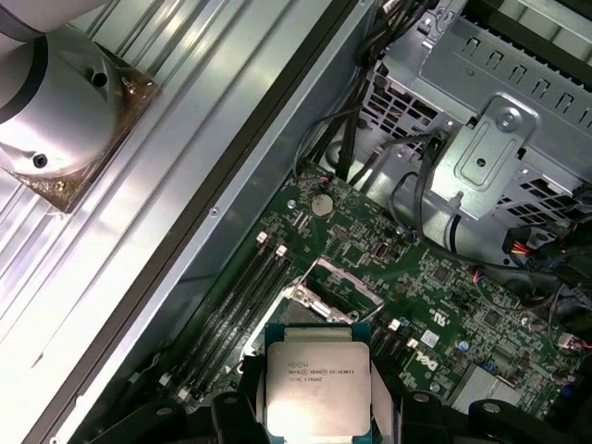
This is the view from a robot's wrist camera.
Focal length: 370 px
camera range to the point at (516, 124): 25 cm
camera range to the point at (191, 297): 31 cm
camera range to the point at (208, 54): 37 cm
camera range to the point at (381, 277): 33 cm
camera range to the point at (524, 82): 25 cm
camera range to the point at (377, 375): 14 cm
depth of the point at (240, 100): 37 cm
